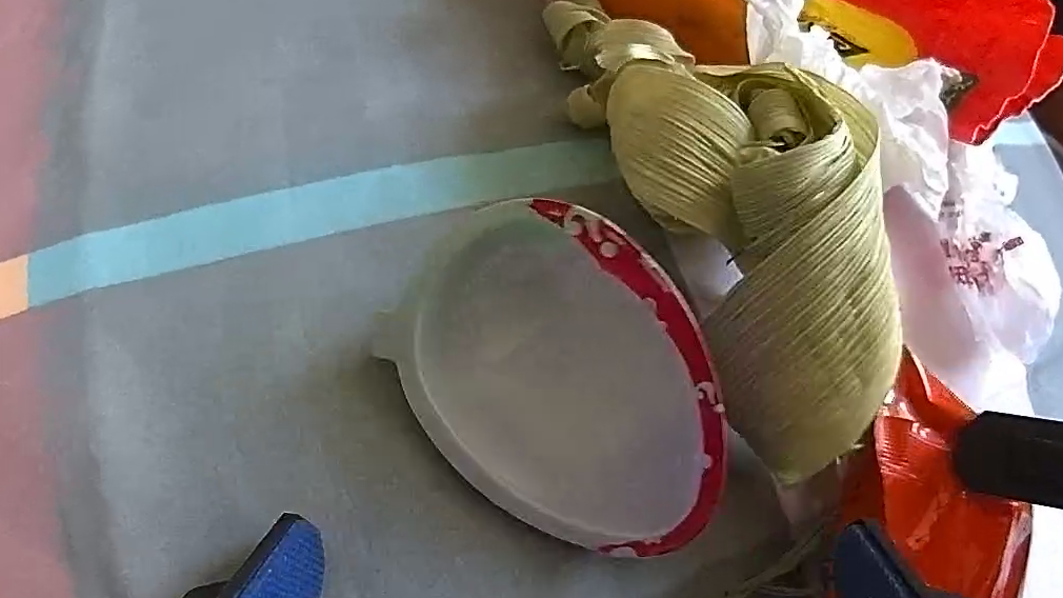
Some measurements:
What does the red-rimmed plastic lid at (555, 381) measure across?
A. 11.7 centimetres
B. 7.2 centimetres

B.

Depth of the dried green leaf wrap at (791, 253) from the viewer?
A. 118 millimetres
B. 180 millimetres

A.

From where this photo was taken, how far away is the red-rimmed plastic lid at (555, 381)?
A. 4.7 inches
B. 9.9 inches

A.

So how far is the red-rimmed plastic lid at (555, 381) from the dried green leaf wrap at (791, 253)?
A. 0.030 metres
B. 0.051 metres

B.

